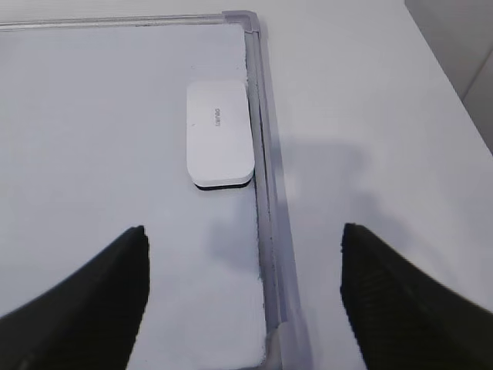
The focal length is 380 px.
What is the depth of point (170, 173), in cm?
35.9
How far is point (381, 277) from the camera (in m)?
0.091
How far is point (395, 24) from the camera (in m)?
0.506
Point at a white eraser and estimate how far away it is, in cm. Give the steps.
Position in the image: (219, 142)
Endpoints: (186, 135), (251, 133)
Span in pixels = √((251 - 186)² + (135 - 133)²) = 65 px
Physical span ≈ 6.2 cm
Depth = focal length · physical span / span in pixels = 380 · 6.2 / 65 = 36.2 cm
